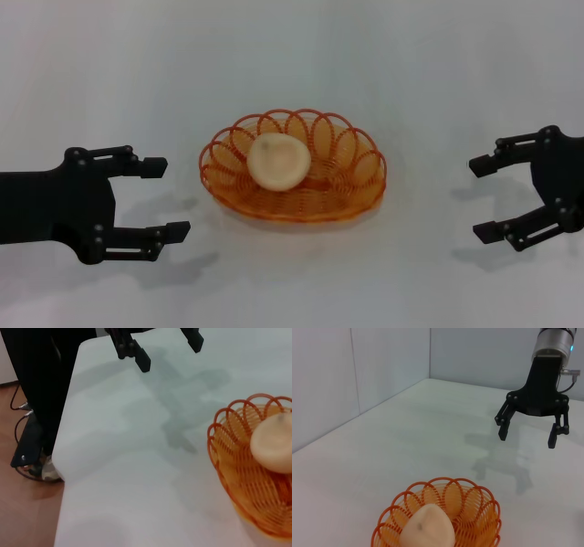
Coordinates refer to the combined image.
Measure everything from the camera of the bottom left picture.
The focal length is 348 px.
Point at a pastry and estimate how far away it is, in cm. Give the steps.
Location: (279, 442)
Opposite edges: (270, 416), (286, 473)
Size in the image = sqrt((286 - 270)^2 + (473 - 416)^2) = 59 px
Actual size ≈ 6.3 cm
Depth = focal length * actual size / size in the image = 348 * 6.3 / 59 = 37.2 cm
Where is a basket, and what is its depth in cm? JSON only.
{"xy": [266, 512], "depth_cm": 33.0}
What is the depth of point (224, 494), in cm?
38.4
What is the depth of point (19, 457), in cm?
148.6
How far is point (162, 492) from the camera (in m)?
0.394
